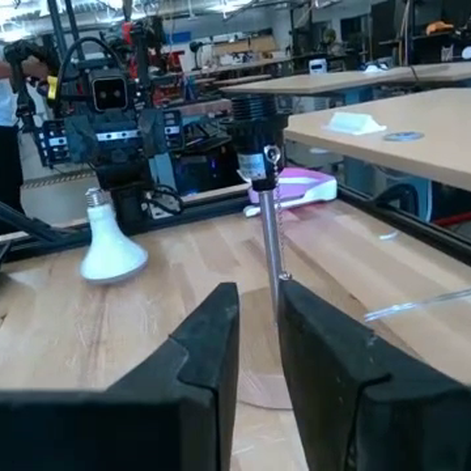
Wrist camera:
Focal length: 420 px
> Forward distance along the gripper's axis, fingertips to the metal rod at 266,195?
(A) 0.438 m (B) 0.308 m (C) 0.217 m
C
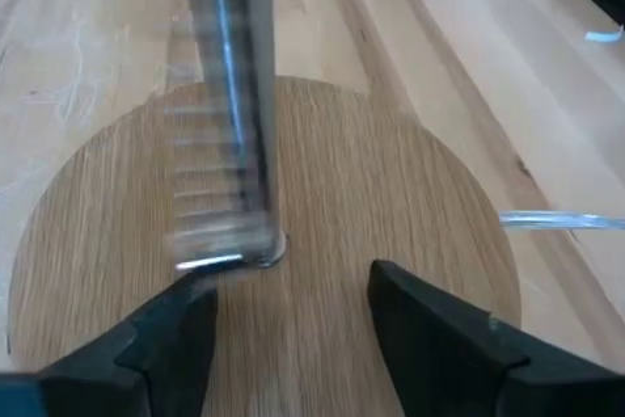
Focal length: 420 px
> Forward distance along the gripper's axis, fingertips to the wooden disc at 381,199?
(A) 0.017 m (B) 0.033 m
B
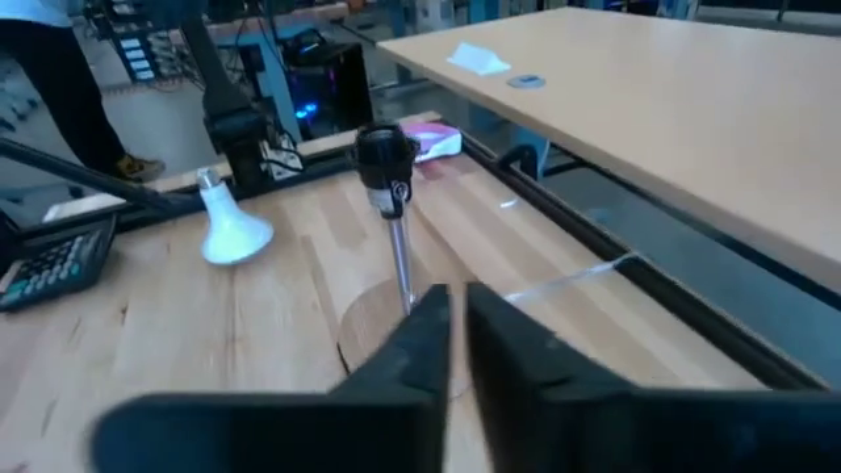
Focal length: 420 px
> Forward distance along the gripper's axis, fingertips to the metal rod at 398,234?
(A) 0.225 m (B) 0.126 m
A
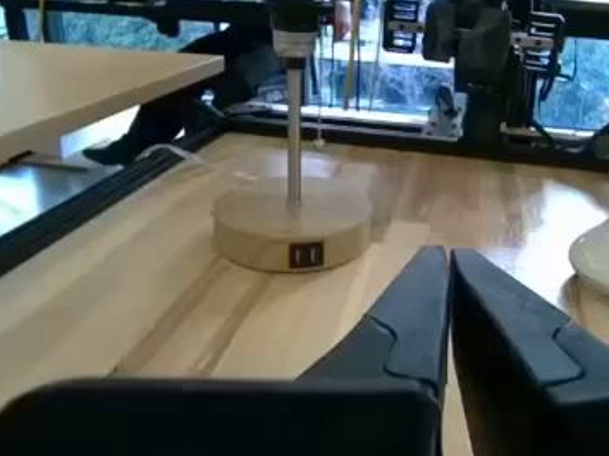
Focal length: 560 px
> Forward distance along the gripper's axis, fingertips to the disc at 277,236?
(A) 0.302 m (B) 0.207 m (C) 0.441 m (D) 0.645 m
A
